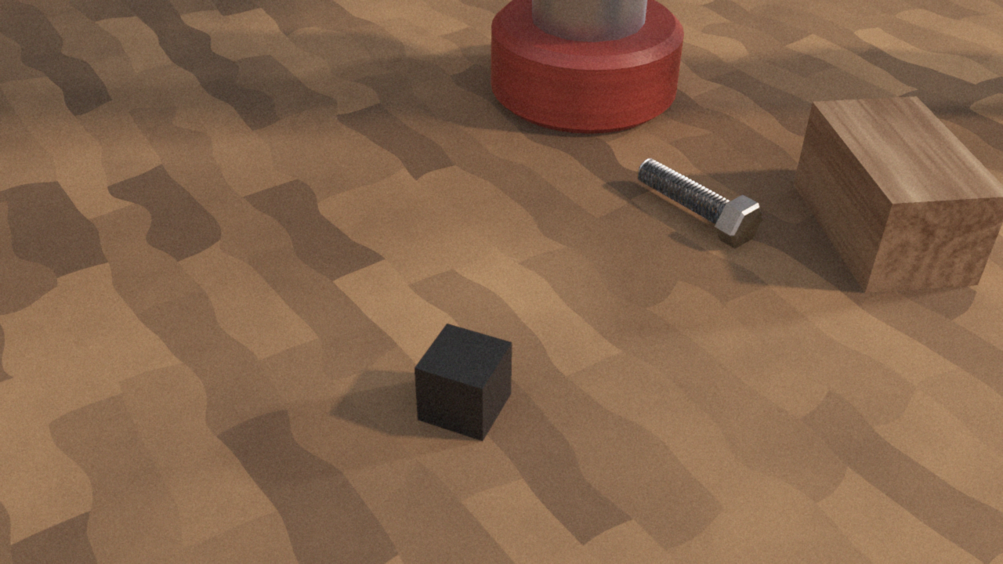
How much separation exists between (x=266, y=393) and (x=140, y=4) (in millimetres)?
312

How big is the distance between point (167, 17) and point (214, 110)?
109 mm

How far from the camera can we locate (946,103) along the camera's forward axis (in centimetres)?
43.2

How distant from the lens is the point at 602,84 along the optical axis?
0.39m

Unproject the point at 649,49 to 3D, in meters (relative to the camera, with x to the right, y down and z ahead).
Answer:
(0.060, -0.094, 0.393)

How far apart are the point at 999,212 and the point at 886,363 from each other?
0.209ft

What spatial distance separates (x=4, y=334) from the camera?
12.03 inches

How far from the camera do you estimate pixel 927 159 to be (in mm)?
324

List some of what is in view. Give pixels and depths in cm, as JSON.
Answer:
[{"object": "bolt", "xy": [704, 203], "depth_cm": 34.9}]

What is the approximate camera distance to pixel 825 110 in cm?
35.0

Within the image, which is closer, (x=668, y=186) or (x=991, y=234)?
(x=991, y=234)

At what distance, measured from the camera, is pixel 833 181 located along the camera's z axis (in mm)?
343

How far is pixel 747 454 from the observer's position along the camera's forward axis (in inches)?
10.58

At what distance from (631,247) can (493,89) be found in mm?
120

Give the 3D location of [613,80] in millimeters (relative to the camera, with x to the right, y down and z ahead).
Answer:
(45, -81, 389)

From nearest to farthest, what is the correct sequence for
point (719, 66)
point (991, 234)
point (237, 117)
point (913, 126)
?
1. point (991, 234)
2. point (913, 126)
3. point (237, 117)
4. point (719, 66)

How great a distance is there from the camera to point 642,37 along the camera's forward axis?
40.0cm

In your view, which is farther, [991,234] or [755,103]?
[755,103]
